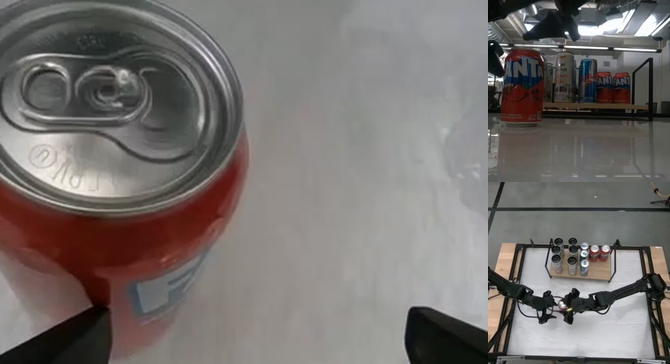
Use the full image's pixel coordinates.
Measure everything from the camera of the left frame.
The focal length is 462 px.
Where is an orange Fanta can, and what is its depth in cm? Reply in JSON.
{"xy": [100, 170], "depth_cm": 7.8}
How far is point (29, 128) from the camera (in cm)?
7.9
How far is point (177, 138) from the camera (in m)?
0.083
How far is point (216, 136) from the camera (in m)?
0.085
